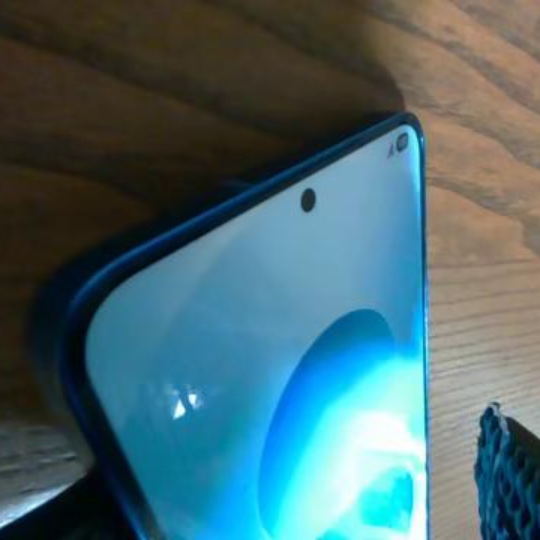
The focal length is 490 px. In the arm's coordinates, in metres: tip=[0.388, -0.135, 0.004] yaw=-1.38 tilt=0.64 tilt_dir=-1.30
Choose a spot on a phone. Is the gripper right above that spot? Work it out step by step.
Phone: at (227, 330)
Going straight down, the gripper lands at: (337, 443)
Error right in the picture ≈ -0.020 m
Error up in the picture ≈ 0.032 m
Picture right, in the arm's axes = (cos(yaw), sin(yaw)) = (cos(-1.38), sin(-1.38)) = (0.190, -0.982)
Picture up, in the arm's axes = (-sin(yaw), cos(yaw)) = (0.982, 0.190)
Move = error right · picture right + error up · picture up = -0.020 · (0.190, -0.982) + 0.032 · (0.982, 0.190) = (0.028, 0.026) m
New position = tip + move = (0.388, -0.135) + (0.028, 0.026) = (0.416, -0.109) m
Length of the move = √(0.028² + 0.026²) = 0.038 m
Lined up (within 0.02 m)? 0.038 ≥ 0.02, so no
